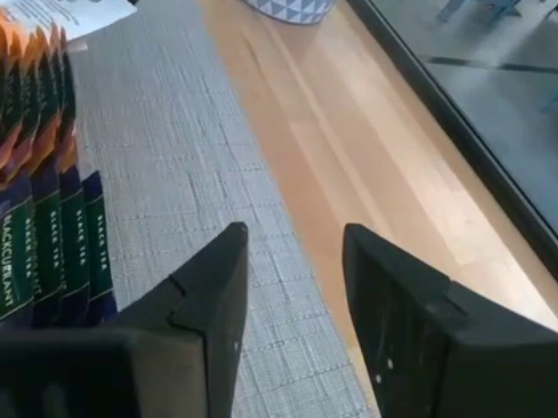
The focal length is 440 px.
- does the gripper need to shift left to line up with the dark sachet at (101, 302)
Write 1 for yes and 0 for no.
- 1
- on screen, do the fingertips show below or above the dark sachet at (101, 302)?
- The fingertips appear above the dark sachet at (101, 302) in the photo.
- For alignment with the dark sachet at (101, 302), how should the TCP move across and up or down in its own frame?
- The gripper should go 2.6 in to the left and 1.6 in down.
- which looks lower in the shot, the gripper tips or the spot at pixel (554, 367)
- The spot at pixel (554, 367) is lower in the shot.
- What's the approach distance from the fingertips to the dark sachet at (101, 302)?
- It's 1.3 in.
